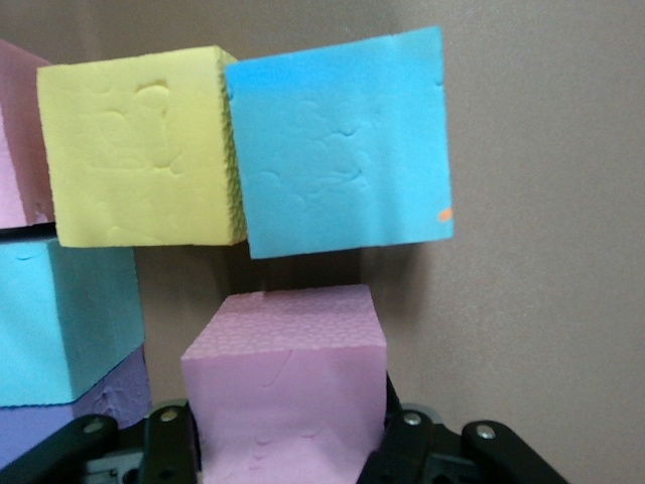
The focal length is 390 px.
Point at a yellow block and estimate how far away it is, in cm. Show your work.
Position in the image: (137, 131)
Opposite edges: (135, 58), (147, 245)
Apparent span = sqrt((147 - 135)^2 + (245 - 58)^2) = 187 px
Real span: about 5.7 cm
Depth = focal length * real span / apparent span = 390 * 5.7 / 187 = 11.9 cm
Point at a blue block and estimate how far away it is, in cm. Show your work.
Position in the image: (339, 125)
Opposite edges: (239, 159), (445, 132)
Apparent span = sqrt((445 - 239)^2 + (159 - 132)^2) = 208 px
Real span: about 5.9 cm
Depth = focal length * real span / apparent span = 390 * 5.9 / 208 = 11.1 cm
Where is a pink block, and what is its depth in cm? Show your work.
Position in the image: (285, 367)
Opposite edges: (186, 384), (385, 384)
Apparent span = 385 - 186 = 199 px
Real span: about 5.6 cm
Depth = focal length * real span / apparent span = 390 * 5.6 / 199 = 11.0 cm
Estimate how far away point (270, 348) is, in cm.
10.9
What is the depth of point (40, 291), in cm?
13.4
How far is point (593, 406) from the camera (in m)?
0.174
